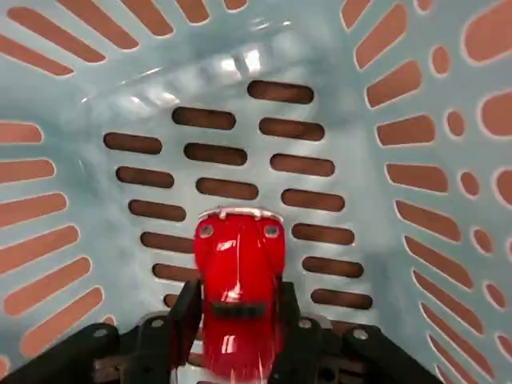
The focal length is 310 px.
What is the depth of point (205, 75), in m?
0.18
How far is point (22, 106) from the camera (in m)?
0.16
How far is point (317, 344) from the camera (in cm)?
9.5
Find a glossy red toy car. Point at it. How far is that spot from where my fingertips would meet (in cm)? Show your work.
Where the fingertips would meet: pixel (240, 297), depth ~ 15.6 cm
Glossy red toy car: pixel (238, 240), depth ~ 13.7 cm
Ahead = object depth - fingertip depth = 13.7 - 15.6 = -1.9 cm
Right of the fingertips ~ 0.0 cm
Down from the fingertips ~ -3.1 cm
Total distance = sqrt(ahead**2 + right**2 + down**2) = sqrt((-1.9)**2 + 0.0**2 + (-3.1)**2) = 3.6 cm
